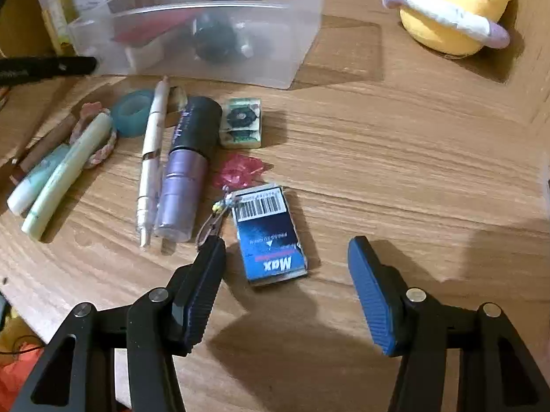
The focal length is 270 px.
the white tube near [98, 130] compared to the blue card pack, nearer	The blue card pack
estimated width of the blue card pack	3 cm
